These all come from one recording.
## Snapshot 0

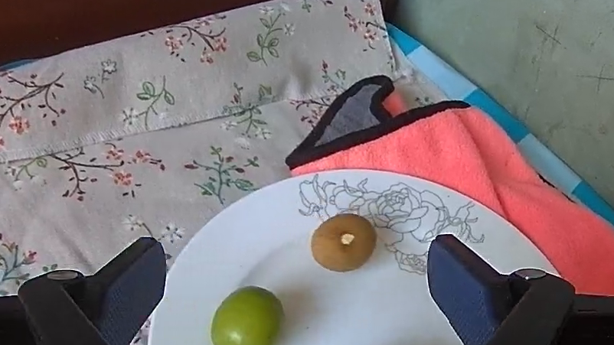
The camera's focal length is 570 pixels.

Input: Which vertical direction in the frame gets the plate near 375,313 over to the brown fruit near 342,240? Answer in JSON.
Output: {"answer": "up"}
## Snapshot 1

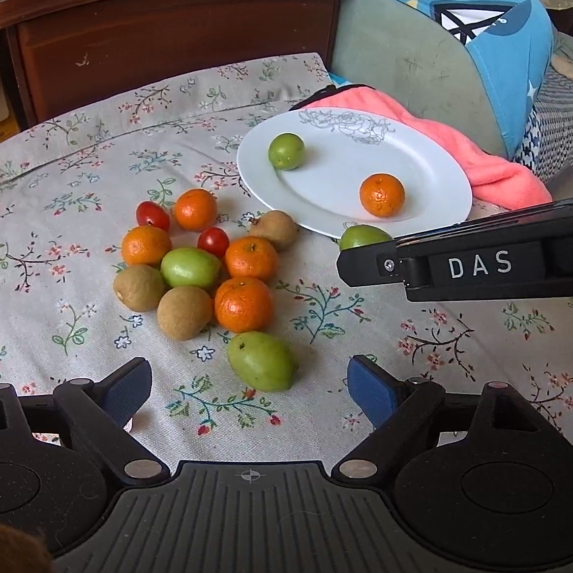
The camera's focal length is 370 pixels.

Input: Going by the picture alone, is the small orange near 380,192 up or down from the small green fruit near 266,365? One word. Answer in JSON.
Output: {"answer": "up"}
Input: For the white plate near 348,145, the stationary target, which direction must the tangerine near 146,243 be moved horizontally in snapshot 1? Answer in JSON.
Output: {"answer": "right"}
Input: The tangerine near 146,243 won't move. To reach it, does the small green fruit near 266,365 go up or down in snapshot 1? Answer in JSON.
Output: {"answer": "up"}
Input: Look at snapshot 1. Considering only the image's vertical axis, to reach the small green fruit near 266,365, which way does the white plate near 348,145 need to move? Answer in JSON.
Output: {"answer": "down"}
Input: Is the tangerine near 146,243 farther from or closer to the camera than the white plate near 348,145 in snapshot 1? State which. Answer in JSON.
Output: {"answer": "closer"}
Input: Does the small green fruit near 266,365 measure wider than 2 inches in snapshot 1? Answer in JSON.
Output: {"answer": false}
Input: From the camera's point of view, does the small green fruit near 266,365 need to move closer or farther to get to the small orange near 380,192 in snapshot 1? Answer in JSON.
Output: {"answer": "farther"}
